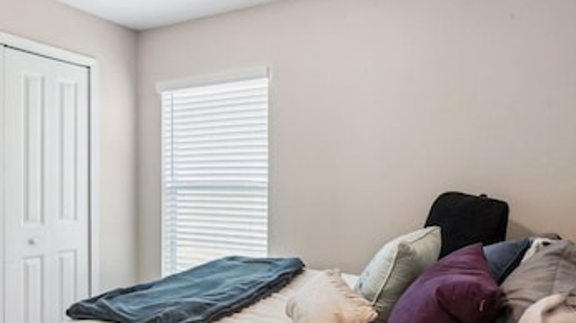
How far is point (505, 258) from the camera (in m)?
1.564
